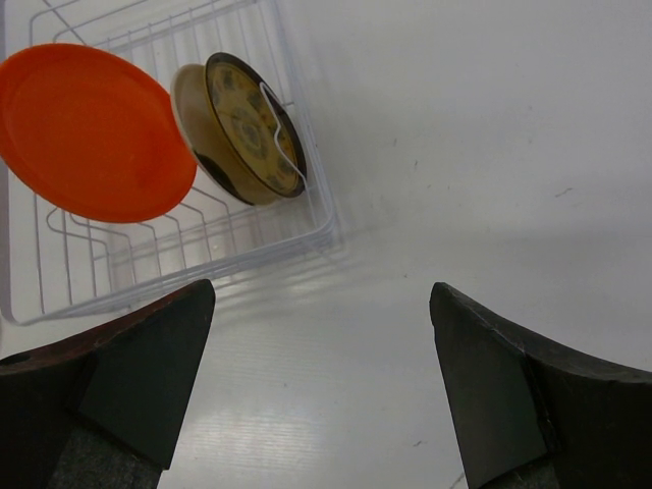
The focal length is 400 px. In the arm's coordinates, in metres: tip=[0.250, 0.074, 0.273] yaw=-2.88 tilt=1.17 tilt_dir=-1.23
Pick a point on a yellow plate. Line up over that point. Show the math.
Yellow plate: at (242, 114)
Where the gripper would land: (383, 333)
Offset right in the image ≈ -0.114 m
Offset up in the image ≈ 0.193 m
Image right, in the arm's axes = (cos(yaw), sin(yaw)) = (cos(-2.88), sin(-2.88)) = (-0.966, -0.259)
Image up, in the arm's axes = (-sin(yaw), cos(yaw)) = (0.259, -0.966)
Move = offset right × image right + offset up × image up = -0.114 × (-0.966, -0.259) + 0.193 × (0.259, -0.966) = (0.160, -0.157) m
Target = tip + move = (0.250, 0.074) + (0.160, -0.157) = (0.410, -0.083) m
Length of the move = √(0.160² + (-0.157)²) = 0.224 m
Already lined up (within 0.02 m)? 0.224 ≥ 0.02, so no
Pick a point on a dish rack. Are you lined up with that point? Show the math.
Dish rack: at (68, 265)
Where the gripper would land: (383, 333)
Offset right in the image ≈ -0.369 m
Offset up in the image ≈ 0.081 m
Image right, in the arm's axes = (cos(yaw), sin(yaw)) = (cos(-2.88), sin(-2.88)) = (-0.966, -0.259)
Image up, in the arm's axes = (-sin(yaw), cos(yaw)) = (0.259, -0.966)
Move = offset right × image right + offset up × image up = -0.369 × (-0.966, -0.259) + 0.081 × (0.259, -0.966) = (0.377, 0.017) m
Target = tip + move = (0.250, 0.074) + (0.377, 0.017) = (0.627, 0.091) m
Length of the move = √(0.377² + 0.017²) = 0.377 m
Lined up (within 0.02 m)? 0.377 ≥ 0.02, so no
